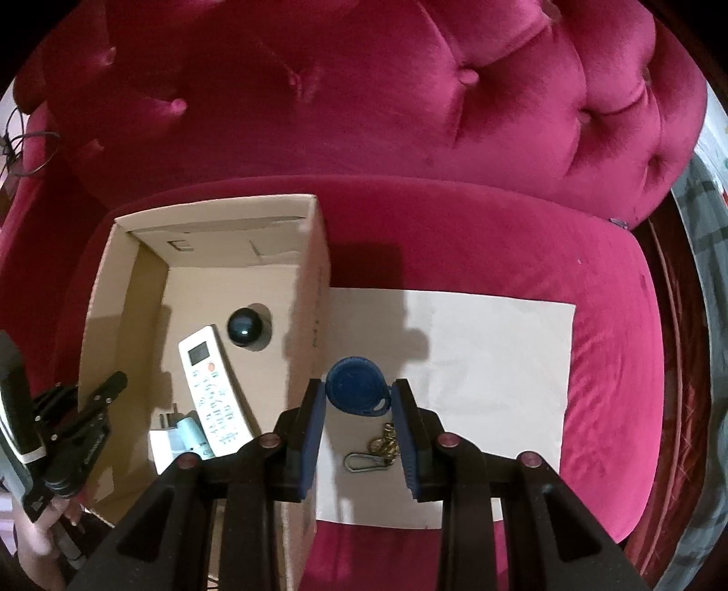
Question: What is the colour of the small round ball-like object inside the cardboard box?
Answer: Black

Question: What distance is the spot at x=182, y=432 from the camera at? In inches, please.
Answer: 8.8

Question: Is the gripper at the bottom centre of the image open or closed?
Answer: Open

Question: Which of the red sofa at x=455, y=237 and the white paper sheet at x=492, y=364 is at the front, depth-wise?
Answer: white paper sheet

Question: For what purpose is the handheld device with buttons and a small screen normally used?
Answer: Controlling an appliance remotely

